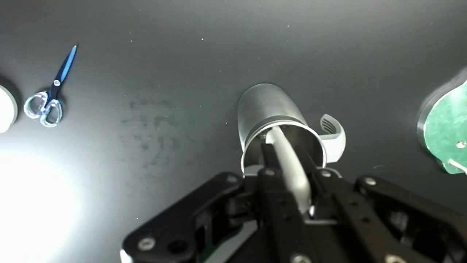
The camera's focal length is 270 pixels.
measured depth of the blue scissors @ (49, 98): 48.7 cm.
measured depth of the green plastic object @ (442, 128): 47.4 cm.
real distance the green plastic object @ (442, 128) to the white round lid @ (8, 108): 78.0 cm.
